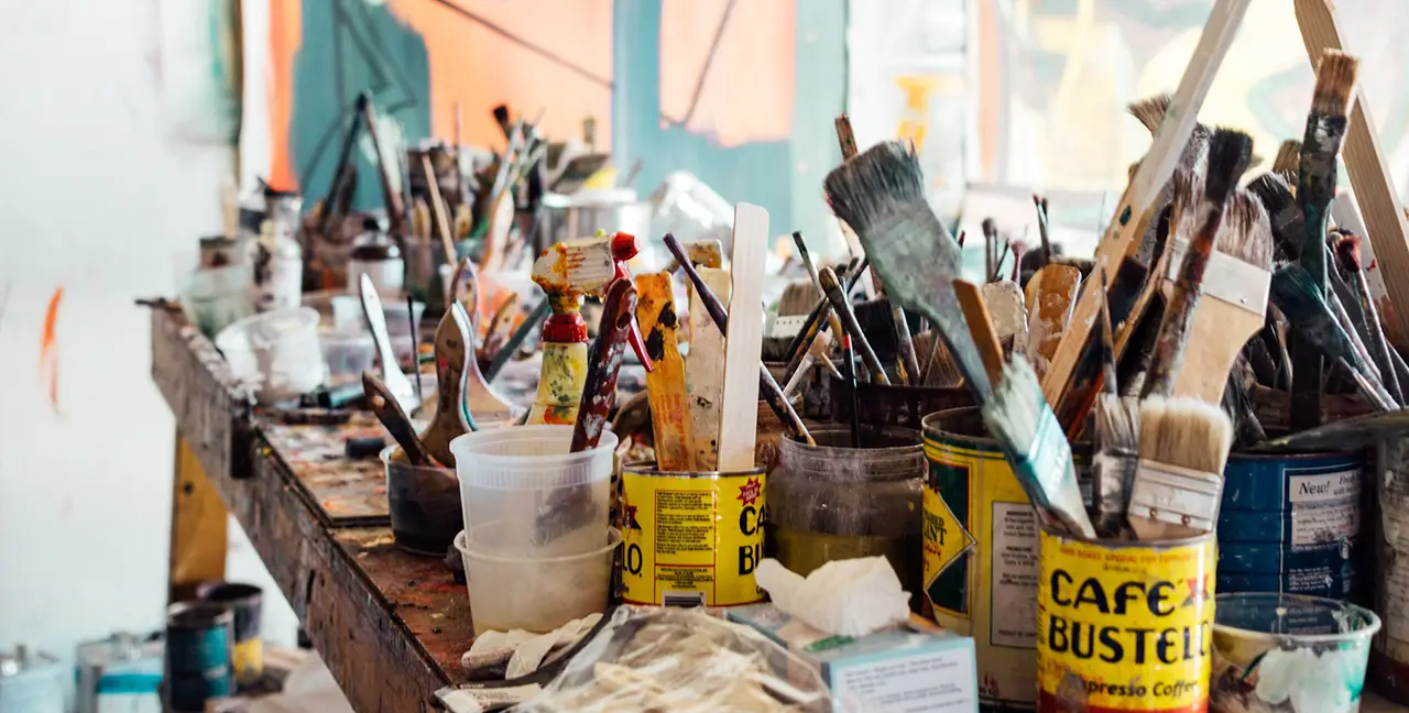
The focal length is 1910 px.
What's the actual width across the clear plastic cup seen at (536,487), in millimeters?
102 mm.
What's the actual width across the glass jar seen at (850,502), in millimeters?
96 mm.
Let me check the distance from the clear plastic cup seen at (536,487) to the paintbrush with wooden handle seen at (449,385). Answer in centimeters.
26.8 cm.
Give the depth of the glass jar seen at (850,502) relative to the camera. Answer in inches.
47.0 in.
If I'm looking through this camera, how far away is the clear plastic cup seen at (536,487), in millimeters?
1209 mm.
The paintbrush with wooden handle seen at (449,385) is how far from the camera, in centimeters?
145.5 cm.
